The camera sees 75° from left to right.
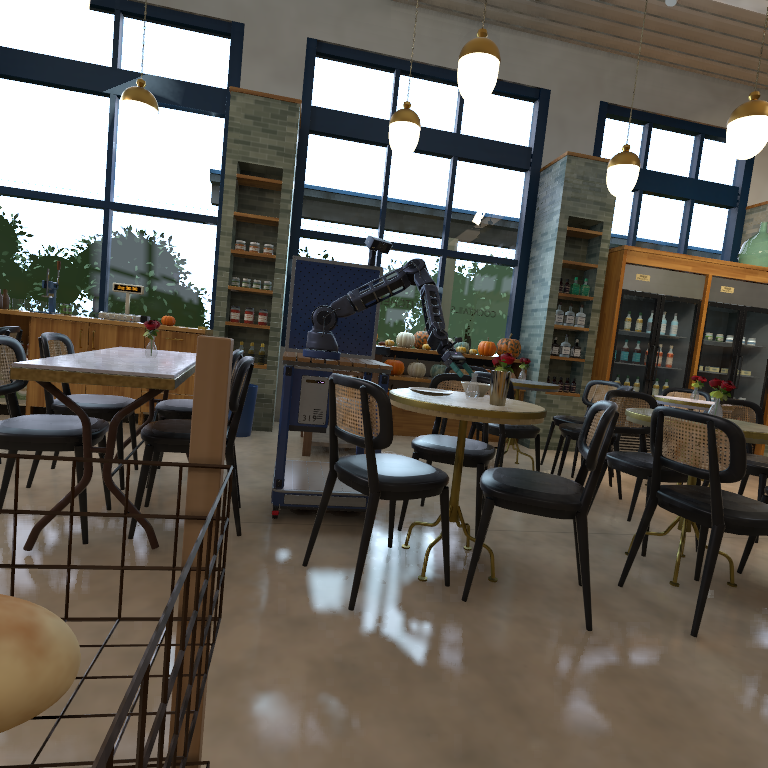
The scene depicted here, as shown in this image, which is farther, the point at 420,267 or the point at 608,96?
the point at 608,96

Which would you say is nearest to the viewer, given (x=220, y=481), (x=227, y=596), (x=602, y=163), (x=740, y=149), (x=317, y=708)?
(x=220, y=481)

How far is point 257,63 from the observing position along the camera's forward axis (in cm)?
487.4

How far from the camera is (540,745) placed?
1.243 m

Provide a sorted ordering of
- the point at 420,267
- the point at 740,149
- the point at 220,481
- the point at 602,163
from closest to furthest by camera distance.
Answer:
the point at 220,481 < the point at 420,267 < the point at 740,149 < the point at 602,163

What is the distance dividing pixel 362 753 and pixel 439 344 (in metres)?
1.540

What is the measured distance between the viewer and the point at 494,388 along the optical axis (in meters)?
2.016

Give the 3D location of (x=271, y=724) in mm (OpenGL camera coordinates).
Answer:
(-277, -838, -1221)

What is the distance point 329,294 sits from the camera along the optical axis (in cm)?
305.3

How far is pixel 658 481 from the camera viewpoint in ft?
6.907

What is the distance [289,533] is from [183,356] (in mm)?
1290

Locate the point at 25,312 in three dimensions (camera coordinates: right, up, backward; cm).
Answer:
(-298.5, 59.5, -413.4)

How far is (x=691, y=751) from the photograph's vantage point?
1.275 metres

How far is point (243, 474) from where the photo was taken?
3.266 m

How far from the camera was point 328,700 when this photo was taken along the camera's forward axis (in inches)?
52.02

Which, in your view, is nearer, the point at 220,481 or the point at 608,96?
the point at 220,481

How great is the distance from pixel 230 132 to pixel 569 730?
4.766m

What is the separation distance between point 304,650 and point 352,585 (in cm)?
30.7

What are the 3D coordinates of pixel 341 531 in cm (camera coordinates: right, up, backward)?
(-21.2, -73.7, -247.9)

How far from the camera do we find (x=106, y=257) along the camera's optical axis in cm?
484.2

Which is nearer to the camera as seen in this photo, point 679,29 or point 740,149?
point 740,149

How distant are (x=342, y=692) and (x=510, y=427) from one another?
7.831ft

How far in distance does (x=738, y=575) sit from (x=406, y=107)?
3836mm
